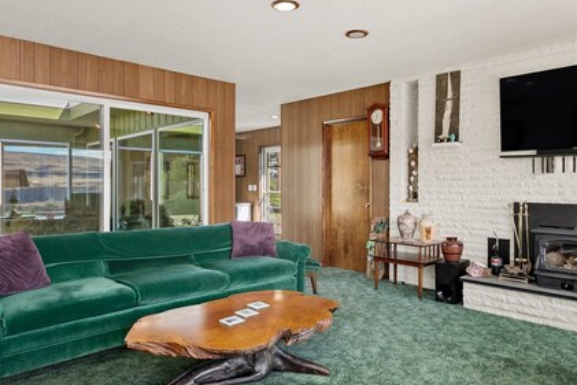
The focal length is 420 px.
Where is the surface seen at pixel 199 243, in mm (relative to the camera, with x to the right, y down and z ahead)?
(-840, 480, 4078)

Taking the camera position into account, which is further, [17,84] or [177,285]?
[17,84]

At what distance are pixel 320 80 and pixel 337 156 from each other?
121 centimetres

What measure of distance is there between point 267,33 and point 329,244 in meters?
3.33

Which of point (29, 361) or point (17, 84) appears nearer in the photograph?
point (29, 361)

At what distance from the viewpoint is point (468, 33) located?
3.55 meters

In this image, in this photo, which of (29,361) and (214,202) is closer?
(29,361)

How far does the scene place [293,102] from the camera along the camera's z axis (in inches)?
256

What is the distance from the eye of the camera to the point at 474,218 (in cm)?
445

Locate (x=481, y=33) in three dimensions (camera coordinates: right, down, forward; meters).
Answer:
(1.67, -1.37, 3.55)

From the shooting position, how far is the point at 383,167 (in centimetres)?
541

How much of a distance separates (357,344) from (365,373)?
469 millimetres

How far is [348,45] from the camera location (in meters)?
3.94

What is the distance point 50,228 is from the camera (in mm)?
4284

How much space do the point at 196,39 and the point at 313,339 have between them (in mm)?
2755

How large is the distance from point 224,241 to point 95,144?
1683mm

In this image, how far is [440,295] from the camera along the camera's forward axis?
14.0 feet

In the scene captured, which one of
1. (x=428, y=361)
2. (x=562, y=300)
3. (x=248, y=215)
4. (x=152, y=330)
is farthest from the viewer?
(x=248, y=215)

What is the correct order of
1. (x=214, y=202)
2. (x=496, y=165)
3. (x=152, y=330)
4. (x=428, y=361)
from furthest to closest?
(x=214, y=202)
(x=496, y=165)
(x=428, y=361)
(x=152, y=330)

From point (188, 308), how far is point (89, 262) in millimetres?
1268

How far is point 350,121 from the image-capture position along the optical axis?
579cm

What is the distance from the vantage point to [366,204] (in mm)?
5610

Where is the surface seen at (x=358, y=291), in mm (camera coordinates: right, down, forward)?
(781, 1091, 4676)
